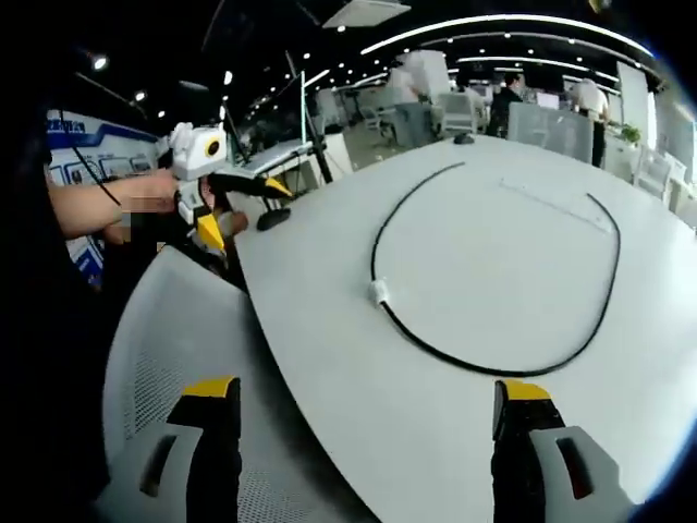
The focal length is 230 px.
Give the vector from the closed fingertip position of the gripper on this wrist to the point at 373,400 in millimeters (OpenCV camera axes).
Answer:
(9, 60, 67)

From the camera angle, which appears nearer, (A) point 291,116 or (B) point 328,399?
(B) point 328,399

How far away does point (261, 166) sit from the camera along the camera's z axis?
22.54 inches

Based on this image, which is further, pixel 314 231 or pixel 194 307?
pixel 314 231

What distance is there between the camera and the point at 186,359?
0.671 ft

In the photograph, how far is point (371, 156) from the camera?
356.6 centimetres

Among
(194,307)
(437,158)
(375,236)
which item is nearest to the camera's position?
(194,307)

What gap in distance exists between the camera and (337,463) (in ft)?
0.492

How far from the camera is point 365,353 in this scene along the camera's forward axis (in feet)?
0.772

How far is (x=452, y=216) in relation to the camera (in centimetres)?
39.2

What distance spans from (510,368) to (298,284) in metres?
0.308

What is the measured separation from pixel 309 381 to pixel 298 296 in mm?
140

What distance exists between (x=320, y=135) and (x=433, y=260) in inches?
26.80

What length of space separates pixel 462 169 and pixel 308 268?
509 mm

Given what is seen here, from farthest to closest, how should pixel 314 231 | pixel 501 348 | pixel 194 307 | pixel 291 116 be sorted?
pixel 291 116
pixel 314 231
pixel 194 307
pixel 501 348

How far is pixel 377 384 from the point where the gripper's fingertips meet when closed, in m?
0.094

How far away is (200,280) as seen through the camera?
325mm

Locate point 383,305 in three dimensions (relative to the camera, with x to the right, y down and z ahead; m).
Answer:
(0.030, 0.041, 0.270)

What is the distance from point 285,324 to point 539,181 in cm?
66.6

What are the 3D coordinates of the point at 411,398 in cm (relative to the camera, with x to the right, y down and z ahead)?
(4.8, 11.7, 18.5)

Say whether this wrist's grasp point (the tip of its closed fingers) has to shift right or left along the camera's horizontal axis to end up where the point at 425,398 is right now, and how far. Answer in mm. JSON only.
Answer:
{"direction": "right", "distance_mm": 57}

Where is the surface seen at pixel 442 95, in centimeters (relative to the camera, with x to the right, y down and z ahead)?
(109.5, -229.8, 221.0)

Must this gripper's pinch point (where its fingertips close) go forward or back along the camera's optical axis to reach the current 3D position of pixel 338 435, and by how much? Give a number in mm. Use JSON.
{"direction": "forward", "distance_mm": 46}

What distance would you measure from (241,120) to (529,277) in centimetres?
536.6

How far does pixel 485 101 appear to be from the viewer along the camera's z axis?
2.192 meters

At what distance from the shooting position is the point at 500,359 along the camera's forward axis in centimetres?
18.5

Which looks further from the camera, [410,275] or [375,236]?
[375,236]
